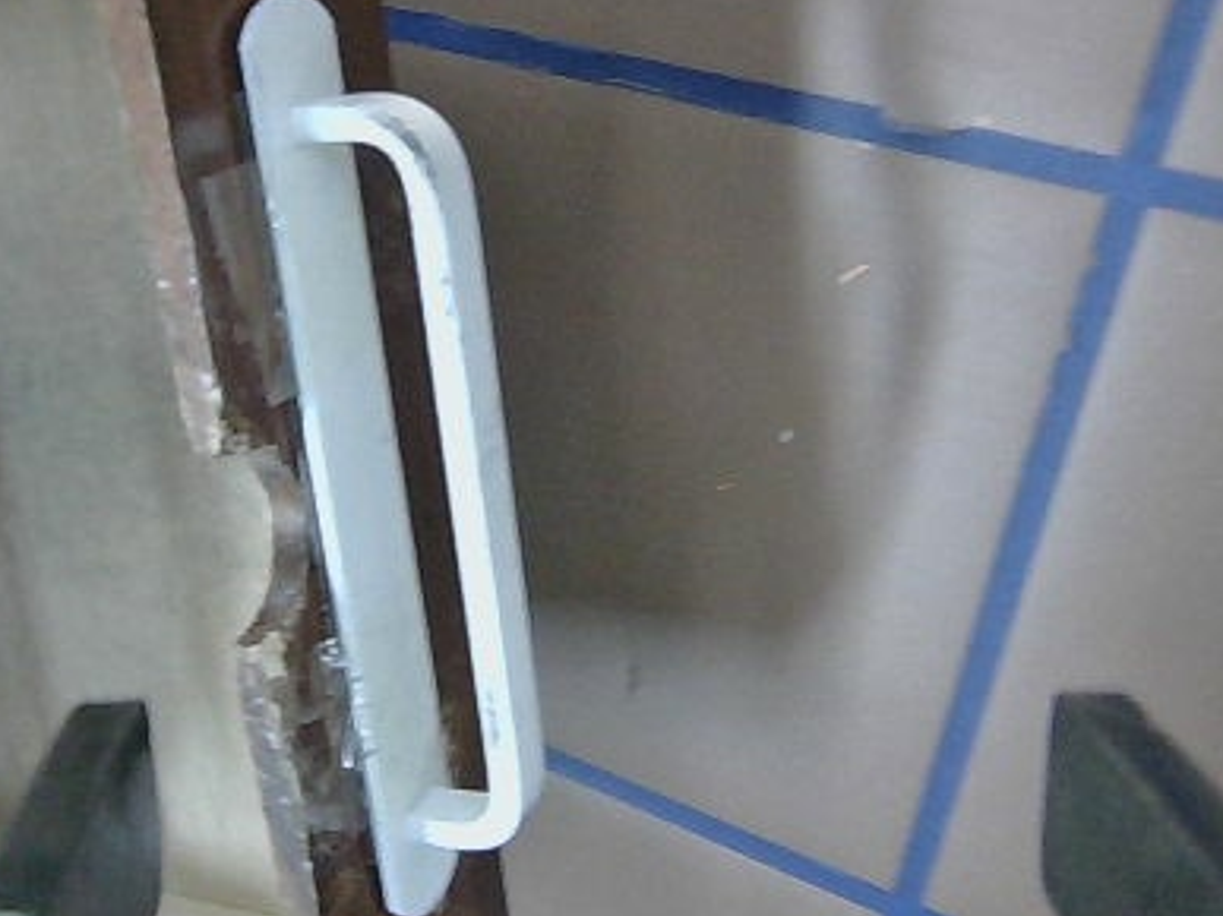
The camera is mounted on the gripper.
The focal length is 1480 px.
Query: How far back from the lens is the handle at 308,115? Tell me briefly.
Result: The z-distance from the camera to the handle at 308,115 is 28.0 cm.
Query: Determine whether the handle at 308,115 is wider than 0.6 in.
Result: Yes.
